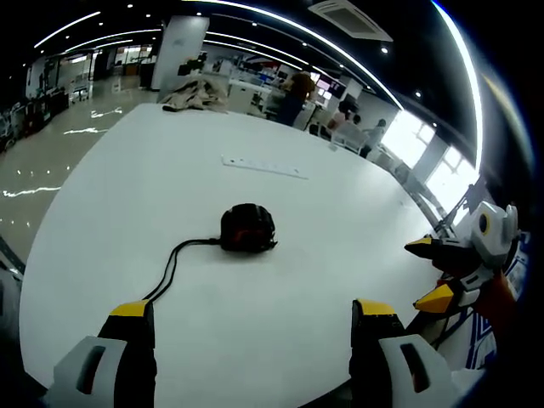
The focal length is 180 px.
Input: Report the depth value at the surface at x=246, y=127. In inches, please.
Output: roughly 31.0 in
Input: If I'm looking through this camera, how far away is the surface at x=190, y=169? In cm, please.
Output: roughly 42.9 cm
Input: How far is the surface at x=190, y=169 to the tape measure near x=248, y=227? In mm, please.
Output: roughly 265 mm
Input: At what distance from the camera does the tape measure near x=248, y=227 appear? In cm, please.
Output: roughly 26.8 cm
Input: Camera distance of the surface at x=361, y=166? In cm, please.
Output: roughly 112.4 cm
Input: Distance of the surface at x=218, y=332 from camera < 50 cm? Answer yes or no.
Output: yes
